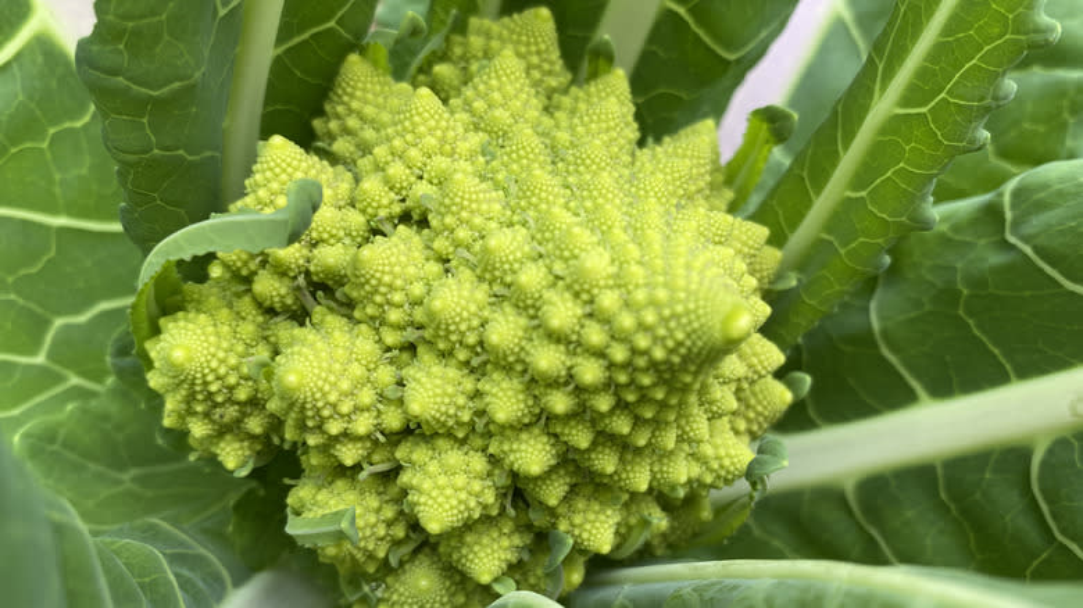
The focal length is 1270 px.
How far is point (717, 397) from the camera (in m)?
0.246
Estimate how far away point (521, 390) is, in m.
0.234
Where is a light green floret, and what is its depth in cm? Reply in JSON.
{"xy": [215, 372], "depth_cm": 23.4}
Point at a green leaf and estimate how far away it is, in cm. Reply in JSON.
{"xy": [121, 464], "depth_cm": 29.3}
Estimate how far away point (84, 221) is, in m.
0.290
